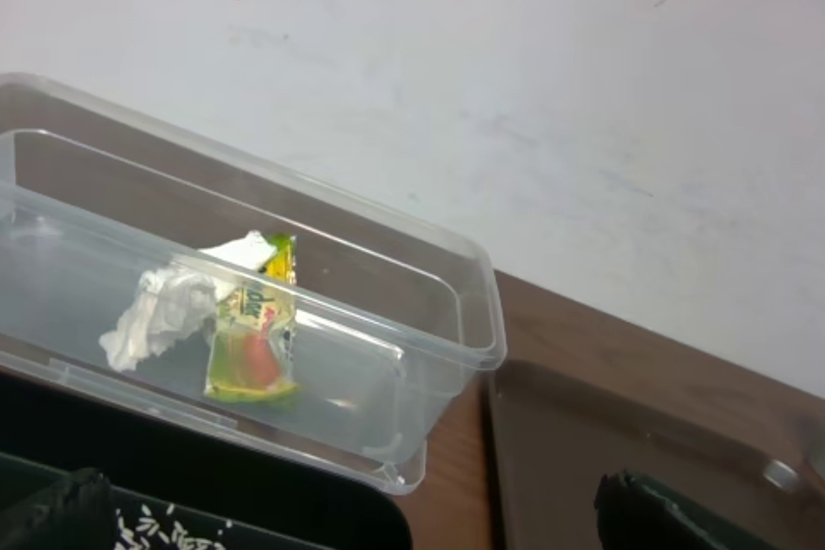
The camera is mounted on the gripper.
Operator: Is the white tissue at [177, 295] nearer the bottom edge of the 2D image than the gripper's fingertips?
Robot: No.
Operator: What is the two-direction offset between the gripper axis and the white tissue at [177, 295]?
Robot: Left by 0.084 metres / down by 0.041 metres.
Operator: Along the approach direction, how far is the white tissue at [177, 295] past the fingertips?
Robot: About 0.168 metres.
